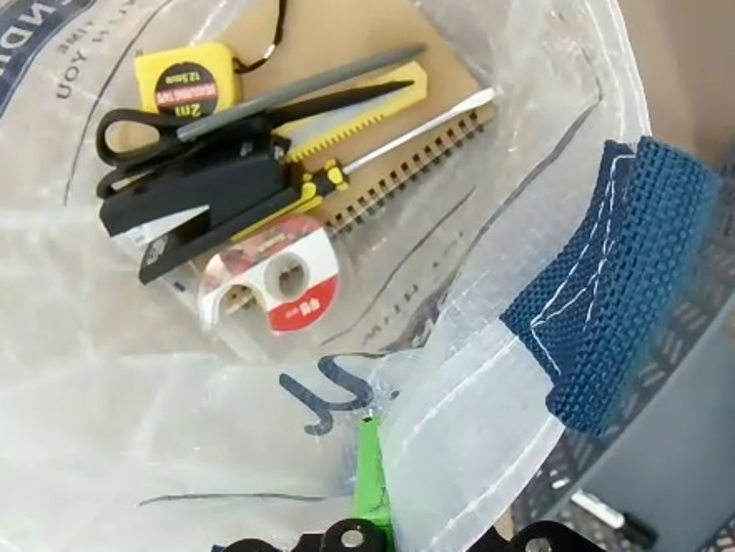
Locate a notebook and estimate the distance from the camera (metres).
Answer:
[366,9], 0.319 metres

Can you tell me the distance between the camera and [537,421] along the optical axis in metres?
0.102

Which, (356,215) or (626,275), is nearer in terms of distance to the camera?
(626,275)

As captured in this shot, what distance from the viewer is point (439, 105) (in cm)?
32.1

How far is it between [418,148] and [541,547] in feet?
0.858

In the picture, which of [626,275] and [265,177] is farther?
[265,177]

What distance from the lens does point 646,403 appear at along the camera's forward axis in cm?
26.0

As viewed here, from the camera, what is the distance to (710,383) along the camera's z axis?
1.229ft

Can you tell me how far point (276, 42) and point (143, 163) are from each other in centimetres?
10.2

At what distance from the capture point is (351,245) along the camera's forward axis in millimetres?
375

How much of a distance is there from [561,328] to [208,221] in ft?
0.841

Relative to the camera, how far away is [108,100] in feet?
1.056

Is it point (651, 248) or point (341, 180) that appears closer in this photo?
point (651, 248)

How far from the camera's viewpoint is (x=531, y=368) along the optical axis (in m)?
0.110

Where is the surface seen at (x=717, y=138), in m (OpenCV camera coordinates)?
(0.226, -0.092, 0.338)

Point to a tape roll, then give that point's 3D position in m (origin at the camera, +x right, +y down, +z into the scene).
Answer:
[275,283], at (-0.052, 0.004, 0.336)

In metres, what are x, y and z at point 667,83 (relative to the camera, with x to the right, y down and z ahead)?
(0.189, -0.123, 0.334)

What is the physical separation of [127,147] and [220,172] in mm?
68

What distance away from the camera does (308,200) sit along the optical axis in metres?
0.329
